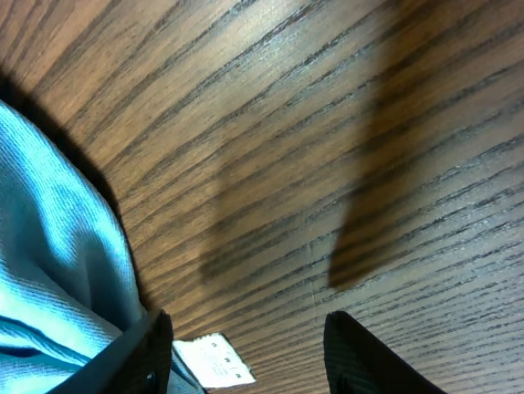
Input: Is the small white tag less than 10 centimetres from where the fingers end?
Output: yes
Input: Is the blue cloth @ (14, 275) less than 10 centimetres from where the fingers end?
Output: yes
